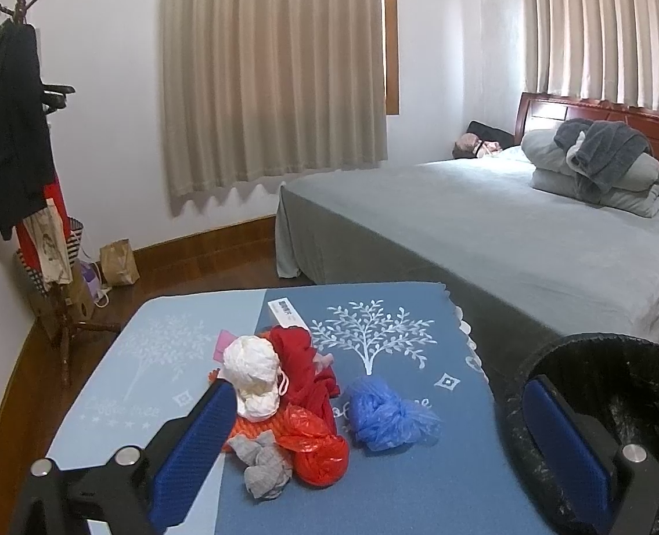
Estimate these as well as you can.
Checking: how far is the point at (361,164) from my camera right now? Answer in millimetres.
2449mm

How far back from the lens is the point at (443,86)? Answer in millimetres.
2634mm

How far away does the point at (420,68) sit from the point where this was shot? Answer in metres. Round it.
2.48m

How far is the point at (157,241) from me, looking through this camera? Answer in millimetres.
2101mm

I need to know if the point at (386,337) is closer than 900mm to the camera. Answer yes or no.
yes

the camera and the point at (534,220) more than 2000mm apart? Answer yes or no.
no

